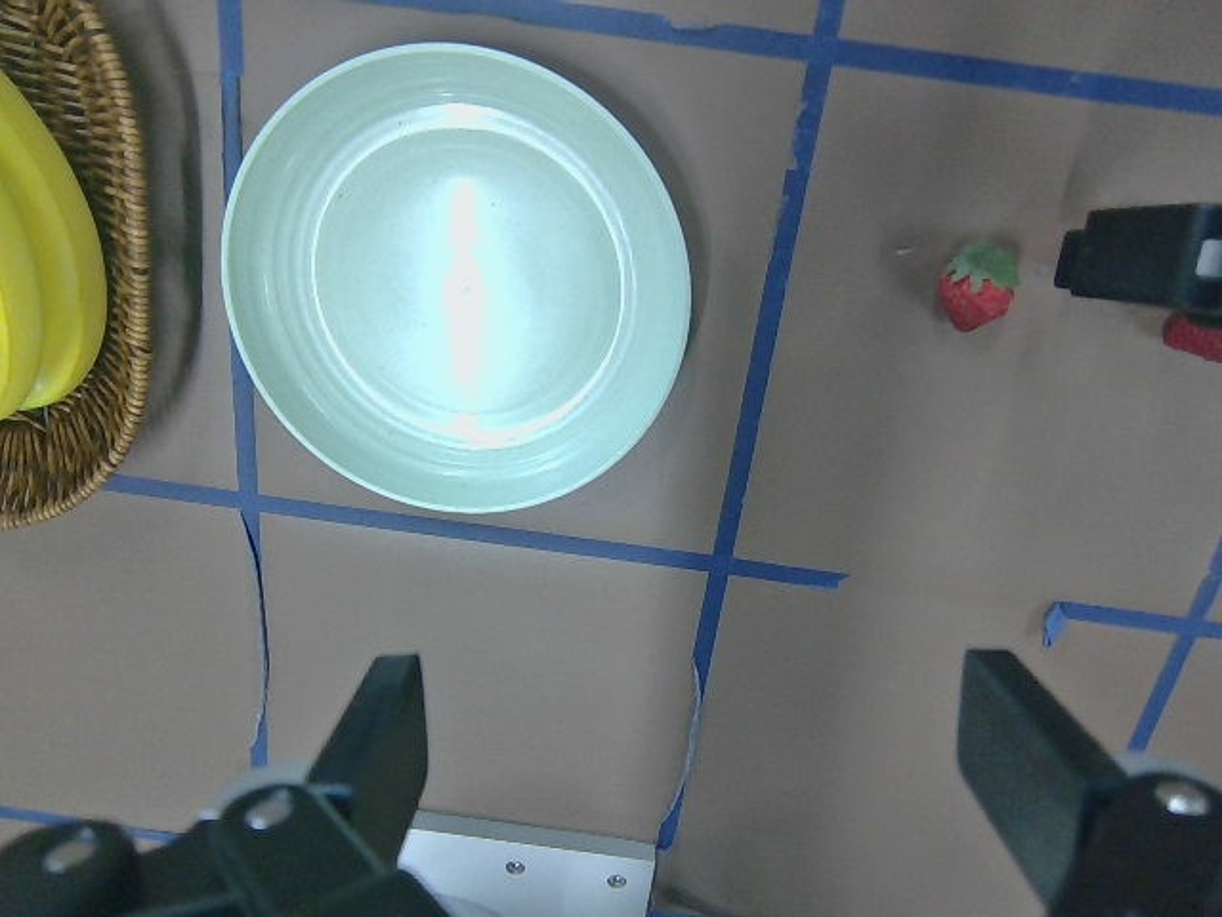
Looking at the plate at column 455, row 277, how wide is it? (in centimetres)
19.4 centimetres wide.
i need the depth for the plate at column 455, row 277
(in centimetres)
38.5 centimetres.
